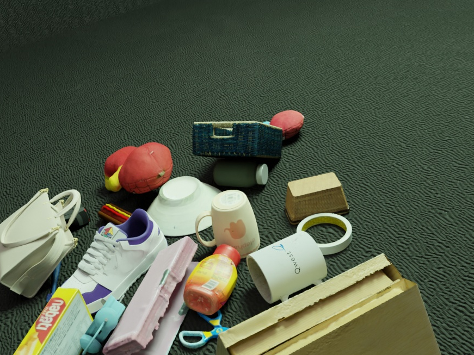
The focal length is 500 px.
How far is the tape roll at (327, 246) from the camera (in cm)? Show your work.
Edge pixels: (296, 231), (352, 231)
Physical size across the line of sight ≈ 9.9 cm
Size in pixels = 352 - 296 = 56 px
Distance from the camera = focal length · physical size / size in pixels = 500 · 9.9 / 56 = 88.4 cm
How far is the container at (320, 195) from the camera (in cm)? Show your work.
Edge pixels: (285, 209), (345, 195)
Physical size across the line of sight ≈ 11.5 cm
Size in pixels = √((345 - 285)² + (209 - 195)²) = 62 px
Distance from the camera = focal length · physical size / size in pixels = 500 · 11.5 / 62 = 92.7 cm
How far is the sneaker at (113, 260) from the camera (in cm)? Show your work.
Edge pixels: (151, 218), (82, 295)
Physical size across the line of sight ≈ 18.6 cm
Size in pixels = √((151 - 82)² + (295 - 218)²) = 103 px
Distance from the camera = focal length · physical size / size in pixels = 500 · 18.6 / 103 = 90.3 cm
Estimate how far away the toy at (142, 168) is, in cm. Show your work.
Edge pixels: (103, 168), (172, 168)
Physical size across the line of sight ≈ 15.3 cm
Size in pixels = 172 - 103 = 69 px
Distance from the camera = focal length · physical size / size in pixels = 500 · 15.3 / 69 = 110.9 cm
